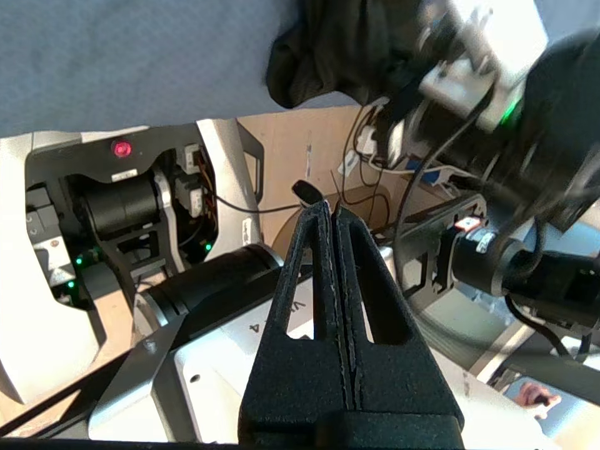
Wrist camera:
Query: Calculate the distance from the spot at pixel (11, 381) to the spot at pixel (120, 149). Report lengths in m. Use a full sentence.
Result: A straight line from the spot at pixel (11, 381) to the spot at pixel (120, 149) would be 0.454 m long.
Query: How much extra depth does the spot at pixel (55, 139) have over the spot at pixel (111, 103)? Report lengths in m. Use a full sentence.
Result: The extra depth of the spot at pixel (55, 139) over the spot at pixel (111, 103) is 0.272 m.
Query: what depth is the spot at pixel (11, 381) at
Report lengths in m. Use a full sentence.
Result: Looking through the camera, the spot at pixel (11, 381) is about 0.694 m away.
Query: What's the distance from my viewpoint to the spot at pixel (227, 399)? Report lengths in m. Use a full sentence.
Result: The distance from the camera to the spot at pixel (227, 399) is 0.379 m.
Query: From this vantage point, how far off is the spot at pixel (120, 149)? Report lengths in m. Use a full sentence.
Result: The range from the camera to the spot at pixel (120, 149) is 0.617 m.
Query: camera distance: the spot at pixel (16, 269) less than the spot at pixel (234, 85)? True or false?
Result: false
